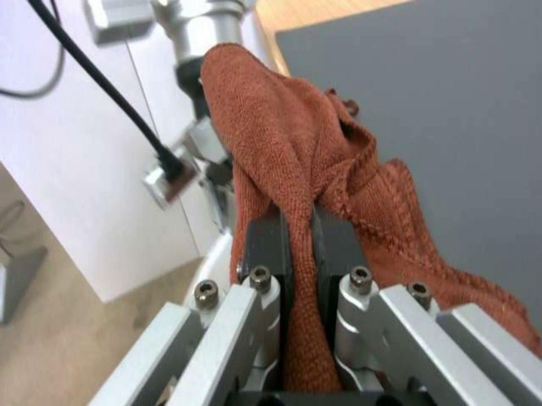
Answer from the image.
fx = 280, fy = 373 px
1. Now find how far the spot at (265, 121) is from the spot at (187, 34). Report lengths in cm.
14.5
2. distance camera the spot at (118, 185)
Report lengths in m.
0.905
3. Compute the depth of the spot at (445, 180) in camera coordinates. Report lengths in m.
0.169
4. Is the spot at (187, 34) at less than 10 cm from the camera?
no
